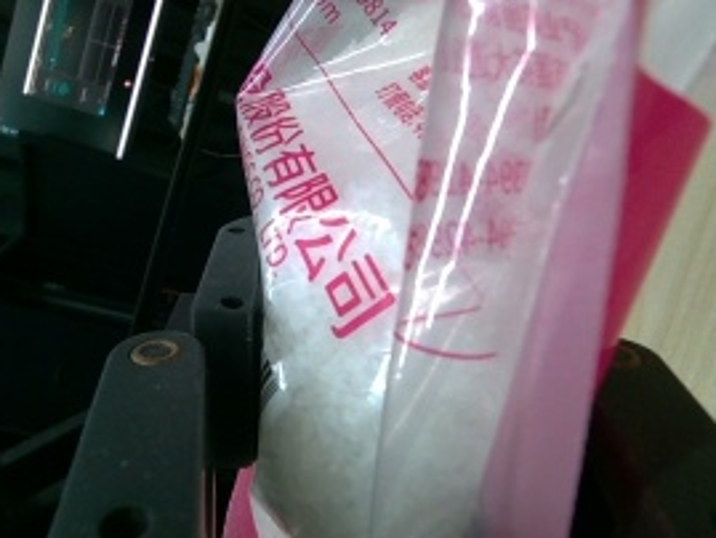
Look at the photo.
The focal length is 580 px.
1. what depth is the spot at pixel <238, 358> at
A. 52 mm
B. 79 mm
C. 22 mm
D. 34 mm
B. 79 mm
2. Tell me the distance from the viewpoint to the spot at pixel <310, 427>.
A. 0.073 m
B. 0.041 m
A. 0.073 m
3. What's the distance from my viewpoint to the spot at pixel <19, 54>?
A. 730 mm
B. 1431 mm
B. 1431 mm
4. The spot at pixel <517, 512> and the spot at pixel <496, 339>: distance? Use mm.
18 mm
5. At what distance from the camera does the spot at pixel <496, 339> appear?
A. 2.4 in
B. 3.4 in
A. 2.4 in
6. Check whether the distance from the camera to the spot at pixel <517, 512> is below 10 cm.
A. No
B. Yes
B. Yes
